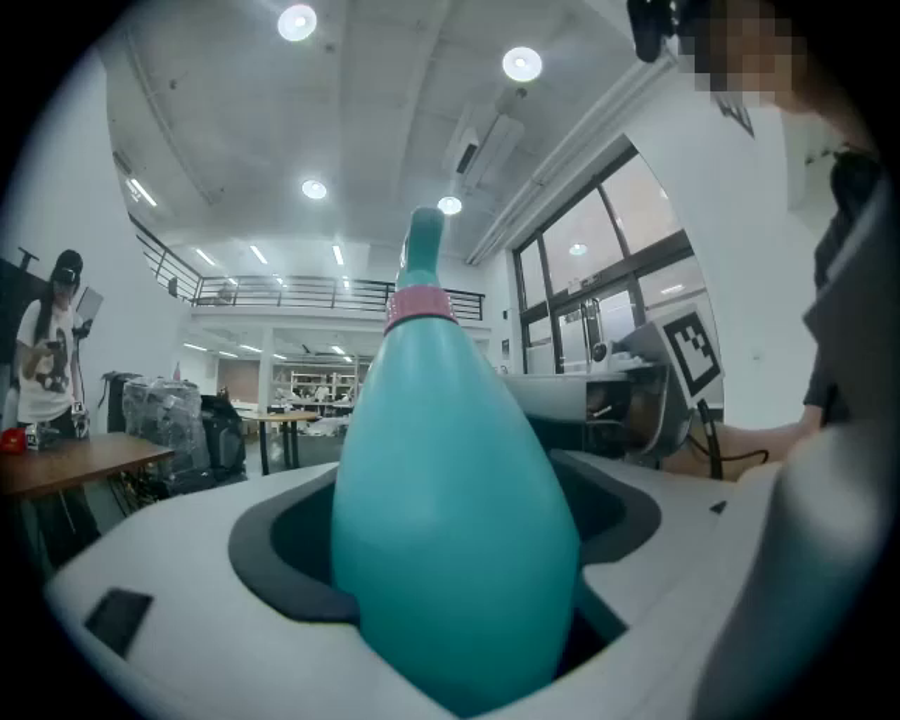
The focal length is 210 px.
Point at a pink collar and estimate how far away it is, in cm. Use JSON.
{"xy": [419, 305], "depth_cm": 9.4}
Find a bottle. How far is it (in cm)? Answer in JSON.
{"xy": [446, 519], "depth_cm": 4.4}
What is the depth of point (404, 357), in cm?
7.4
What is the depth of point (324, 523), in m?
0.058
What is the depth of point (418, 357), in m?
0.074
